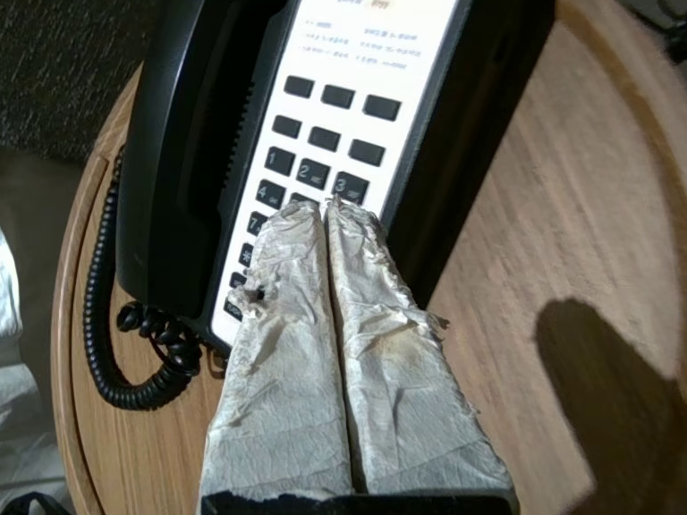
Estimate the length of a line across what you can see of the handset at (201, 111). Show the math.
Real size ≈ 4.8 cm
Endpoints: (137, 93), (240, 122)
Size in the image = sqrt((240 - 137)^2 + (122 - 93)^2) = 107 px
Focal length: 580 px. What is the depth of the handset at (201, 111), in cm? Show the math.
Depth = focal length * real size / size in the image = 580 * 4.8 / 107 = 26.0 cm
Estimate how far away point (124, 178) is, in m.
0.270
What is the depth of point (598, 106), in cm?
20.9
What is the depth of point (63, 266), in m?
0.434
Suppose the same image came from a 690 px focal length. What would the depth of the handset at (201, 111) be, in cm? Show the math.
Depth = focal length * real size / size in the image = 690 * 4.8 / 107 = 31.0 cm
